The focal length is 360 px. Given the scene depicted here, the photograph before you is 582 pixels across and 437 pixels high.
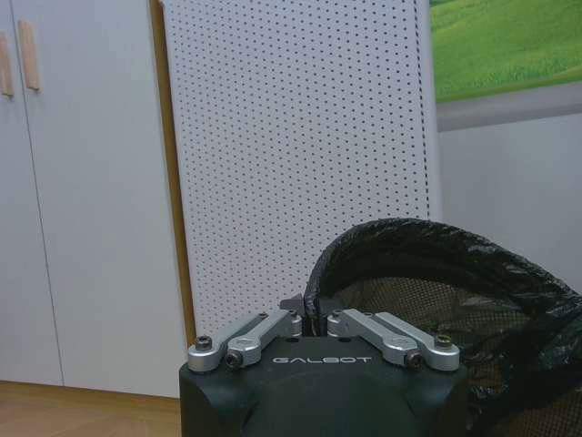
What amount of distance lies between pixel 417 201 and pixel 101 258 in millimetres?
751

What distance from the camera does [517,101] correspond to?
3.313ft

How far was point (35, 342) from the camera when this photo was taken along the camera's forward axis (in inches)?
38.74

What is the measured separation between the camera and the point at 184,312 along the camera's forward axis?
836 mm

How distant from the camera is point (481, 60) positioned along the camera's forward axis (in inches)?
40.48

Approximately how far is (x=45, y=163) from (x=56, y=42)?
0.973 ft

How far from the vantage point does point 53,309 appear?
95.3cm

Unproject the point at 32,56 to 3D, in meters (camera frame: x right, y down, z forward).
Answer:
(-0.646, -0.414, 0.886)

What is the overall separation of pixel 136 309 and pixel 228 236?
0.312 metres

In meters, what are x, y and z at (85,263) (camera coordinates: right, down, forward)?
(-0.524, 0.102, 0.903)

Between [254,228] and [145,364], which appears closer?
[254,228]

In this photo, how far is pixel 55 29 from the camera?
2.820ft

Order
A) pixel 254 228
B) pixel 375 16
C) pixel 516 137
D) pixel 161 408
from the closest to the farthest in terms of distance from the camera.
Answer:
pixel 375 16, pixel 254 228, pixel 161 408, pixel 516 137

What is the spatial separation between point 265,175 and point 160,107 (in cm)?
29.5

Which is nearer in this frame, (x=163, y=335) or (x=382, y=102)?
(x=382, y=102)

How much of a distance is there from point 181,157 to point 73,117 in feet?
1.034

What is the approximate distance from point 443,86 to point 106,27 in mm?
915

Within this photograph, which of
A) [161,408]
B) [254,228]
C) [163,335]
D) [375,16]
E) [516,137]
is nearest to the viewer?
[375,16]

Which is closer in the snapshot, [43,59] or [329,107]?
[329,107]

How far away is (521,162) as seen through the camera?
40.24 inches

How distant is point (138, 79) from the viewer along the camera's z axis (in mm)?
805

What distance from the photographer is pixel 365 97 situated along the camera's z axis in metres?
0.667

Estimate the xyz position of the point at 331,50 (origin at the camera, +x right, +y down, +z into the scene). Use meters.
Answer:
(0.076, -0.328, 0.678)
